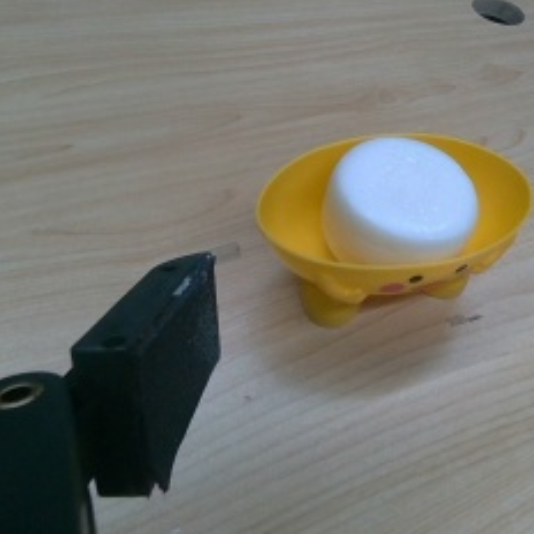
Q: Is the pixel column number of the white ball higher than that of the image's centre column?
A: Yes.
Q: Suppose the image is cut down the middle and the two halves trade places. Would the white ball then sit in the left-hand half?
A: Yes.
